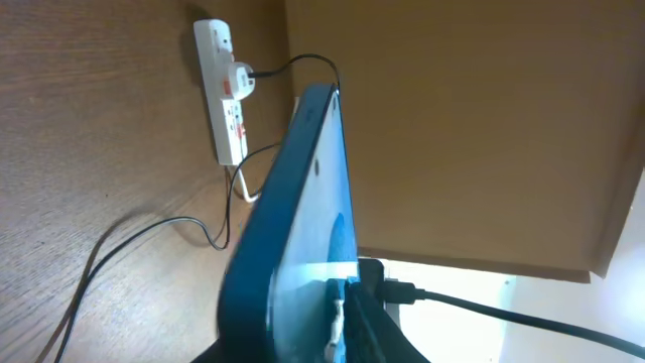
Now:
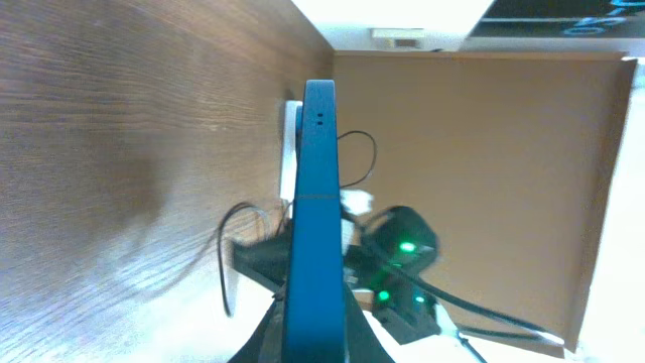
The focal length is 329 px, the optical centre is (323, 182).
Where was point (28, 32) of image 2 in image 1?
out of view
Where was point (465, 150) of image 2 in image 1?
[470, 52]
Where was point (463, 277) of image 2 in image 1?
[474, 209]
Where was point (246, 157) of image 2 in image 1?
[123, 133]
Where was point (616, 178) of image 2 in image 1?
out of view
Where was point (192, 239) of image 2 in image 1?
[24, 304]
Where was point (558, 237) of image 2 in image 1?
[594, 149]
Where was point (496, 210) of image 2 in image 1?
[513, 125]
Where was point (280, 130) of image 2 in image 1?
[192, 71]
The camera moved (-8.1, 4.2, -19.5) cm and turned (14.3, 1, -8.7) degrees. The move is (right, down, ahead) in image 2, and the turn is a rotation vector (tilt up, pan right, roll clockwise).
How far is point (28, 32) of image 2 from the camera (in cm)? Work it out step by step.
In image 1: out of view, so can't triangulate
Depth by eye ~ 21.0 cm
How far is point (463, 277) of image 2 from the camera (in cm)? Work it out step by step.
In image 1: (474, 209)
Lens distortion: small
Corrected for the turn = (474, 209) rotated by (-14.3, -1, 8.7) degrees = (464, 318)
Disparity in y = 318 - 277 = 41 px
Pixels from centre = 318 - 182 = 136 px
Depth = (focal length * move down - pixels from centre * move ahead) / disparity = (329 * 4.2 - 136 * (-19.5)) / 41 = (1381.8 - (-2652)) / 41 = 4033.8 / 41 = 98.4 cm
